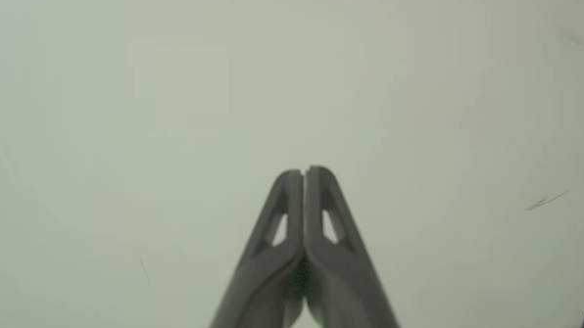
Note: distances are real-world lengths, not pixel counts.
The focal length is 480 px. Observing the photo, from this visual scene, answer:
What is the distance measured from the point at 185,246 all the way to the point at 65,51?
36.3 centimetres

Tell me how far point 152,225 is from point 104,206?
0.281 ft

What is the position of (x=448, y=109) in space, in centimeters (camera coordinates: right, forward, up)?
(22.9, 72.0, 7.9)

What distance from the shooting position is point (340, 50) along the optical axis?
690mm

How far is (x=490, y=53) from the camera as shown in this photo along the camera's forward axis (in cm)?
68.7

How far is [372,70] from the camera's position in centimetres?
70.0

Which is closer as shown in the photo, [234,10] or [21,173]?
[234,10]

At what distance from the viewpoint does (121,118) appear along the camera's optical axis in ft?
2.435

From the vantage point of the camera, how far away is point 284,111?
2.389 ft

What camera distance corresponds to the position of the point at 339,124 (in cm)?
73.5

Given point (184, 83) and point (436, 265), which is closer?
point (184, 83)

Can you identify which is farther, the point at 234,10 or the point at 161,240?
the point at 161,240

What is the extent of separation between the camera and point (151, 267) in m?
0.862

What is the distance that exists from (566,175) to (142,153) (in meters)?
0.665

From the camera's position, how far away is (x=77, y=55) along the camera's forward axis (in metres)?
0.702

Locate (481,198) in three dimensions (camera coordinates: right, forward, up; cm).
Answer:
(30.5, 77.9, -5.6)

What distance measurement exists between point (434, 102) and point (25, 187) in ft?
2.196

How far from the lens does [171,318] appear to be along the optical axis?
91.0cm

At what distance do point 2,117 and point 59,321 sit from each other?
1.387 ft

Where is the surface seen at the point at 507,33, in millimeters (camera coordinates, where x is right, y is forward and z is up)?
(292, 676, 175)

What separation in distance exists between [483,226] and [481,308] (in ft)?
0.580
